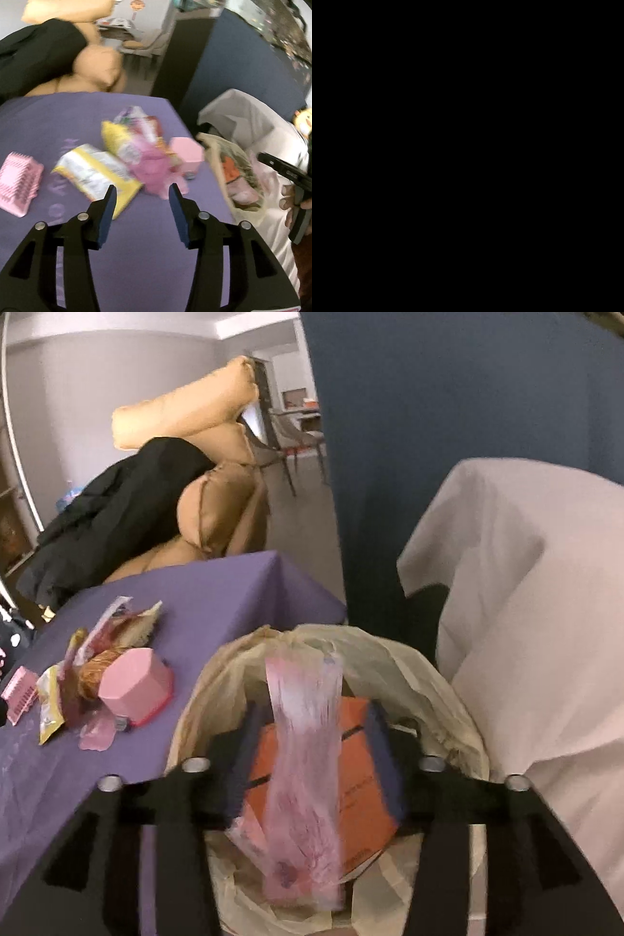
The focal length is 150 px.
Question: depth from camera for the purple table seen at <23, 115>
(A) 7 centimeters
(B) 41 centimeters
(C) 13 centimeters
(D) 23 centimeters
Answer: D

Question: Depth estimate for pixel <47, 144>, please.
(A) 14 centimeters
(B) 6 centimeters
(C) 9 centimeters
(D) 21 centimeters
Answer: D

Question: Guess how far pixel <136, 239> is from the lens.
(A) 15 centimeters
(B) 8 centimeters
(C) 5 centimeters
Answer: A

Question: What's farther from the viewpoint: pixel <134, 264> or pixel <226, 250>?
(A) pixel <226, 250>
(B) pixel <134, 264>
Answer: A

